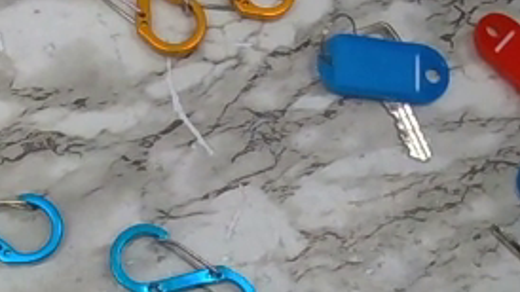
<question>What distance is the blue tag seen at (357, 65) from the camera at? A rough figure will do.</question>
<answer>10in</answer>
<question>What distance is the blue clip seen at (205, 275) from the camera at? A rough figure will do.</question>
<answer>9in</answer>
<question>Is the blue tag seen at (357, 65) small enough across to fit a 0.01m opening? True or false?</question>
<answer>false</answer>
